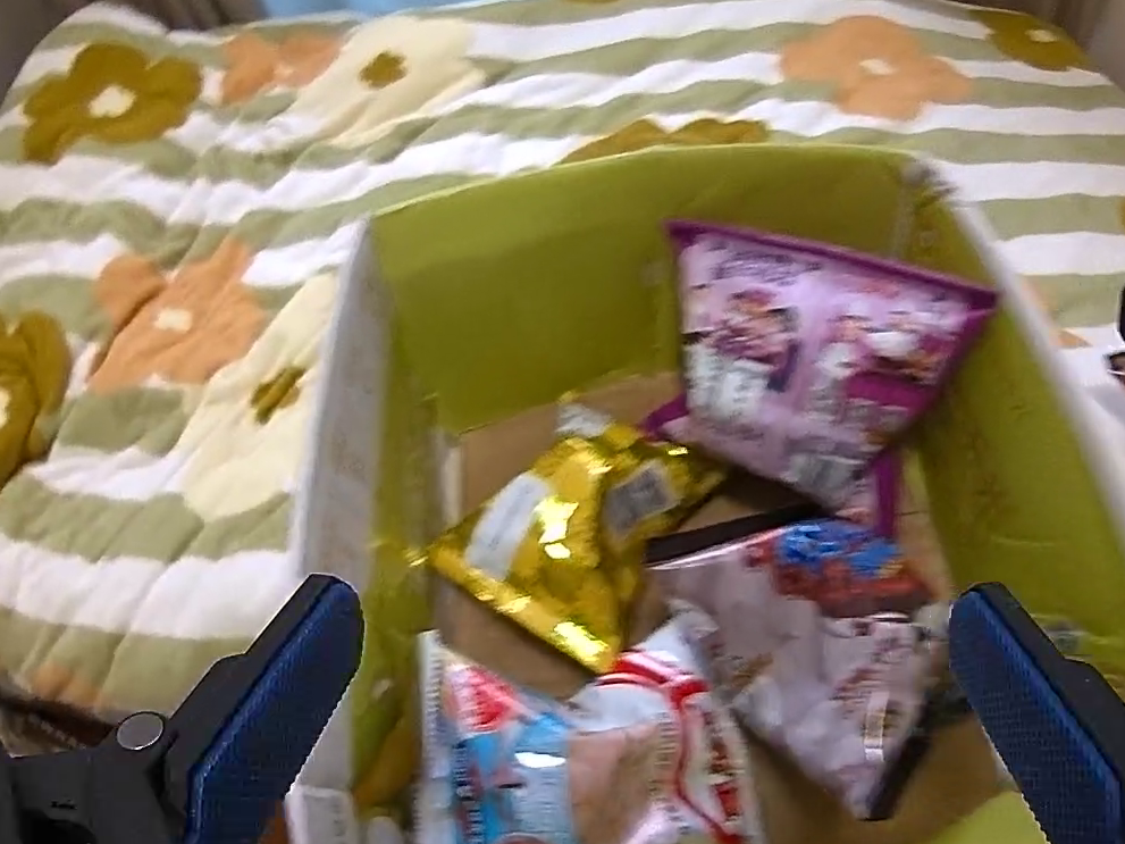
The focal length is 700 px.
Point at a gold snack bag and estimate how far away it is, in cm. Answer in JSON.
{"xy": [554, 550], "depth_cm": 25.9}
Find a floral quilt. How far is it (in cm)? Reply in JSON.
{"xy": [150, 242], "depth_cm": 65.8}
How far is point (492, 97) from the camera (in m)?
0.844
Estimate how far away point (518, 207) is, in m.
0.280
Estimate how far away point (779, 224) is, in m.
0.310
